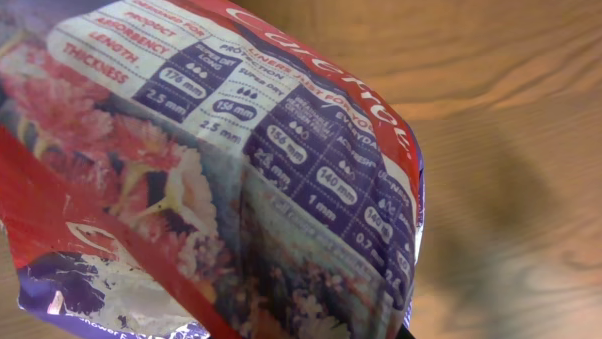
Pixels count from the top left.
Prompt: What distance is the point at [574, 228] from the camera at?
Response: Roughly 0.364m.

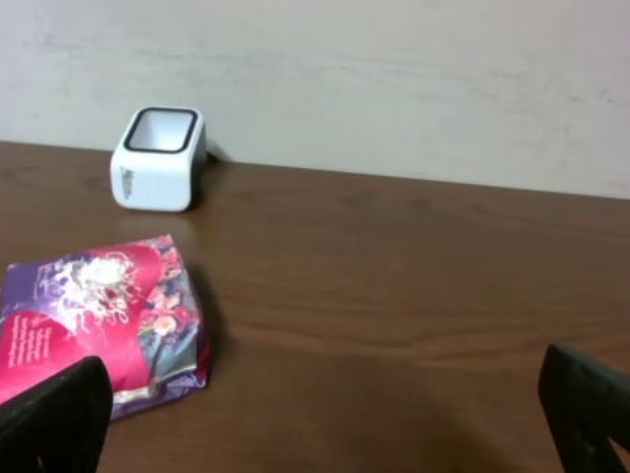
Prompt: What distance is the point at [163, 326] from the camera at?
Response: Roughly 0.257m.

